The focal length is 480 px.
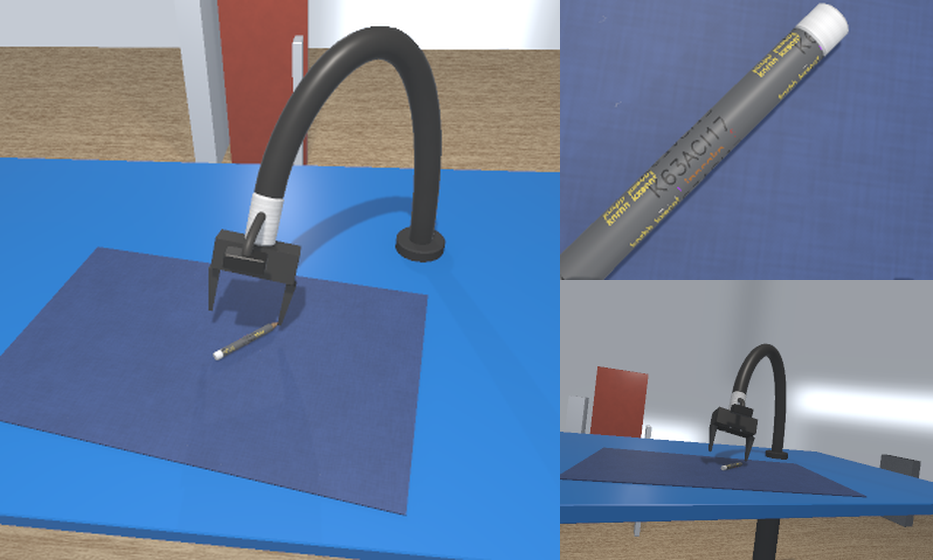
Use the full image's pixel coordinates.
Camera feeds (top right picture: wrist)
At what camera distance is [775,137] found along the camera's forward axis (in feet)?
0.484

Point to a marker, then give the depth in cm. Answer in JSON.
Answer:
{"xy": [687, 161], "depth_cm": 13.1}

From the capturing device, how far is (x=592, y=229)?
0.426ft

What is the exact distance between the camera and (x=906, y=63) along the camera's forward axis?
6.06 inches

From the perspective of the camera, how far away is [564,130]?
139 millimetres

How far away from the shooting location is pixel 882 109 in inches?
6.00

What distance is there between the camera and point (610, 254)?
0.421 feet
